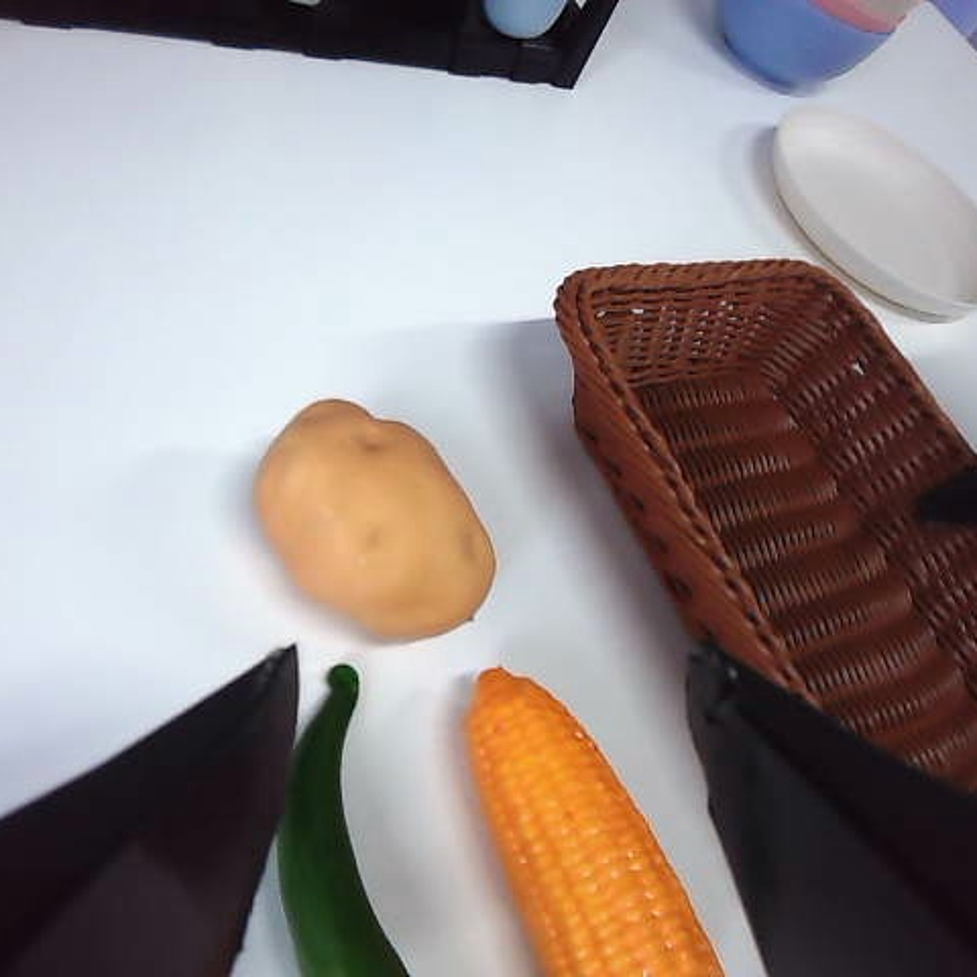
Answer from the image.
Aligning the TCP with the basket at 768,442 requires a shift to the right.
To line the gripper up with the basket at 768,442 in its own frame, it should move 13 cm right and 7 cm down.
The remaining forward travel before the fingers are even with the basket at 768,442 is 32 cm.
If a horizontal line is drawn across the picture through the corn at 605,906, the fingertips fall above it.
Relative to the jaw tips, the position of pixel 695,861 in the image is lower.
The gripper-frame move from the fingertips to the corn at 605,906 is 3 cm right, 13 cm down and 9 cm forward.
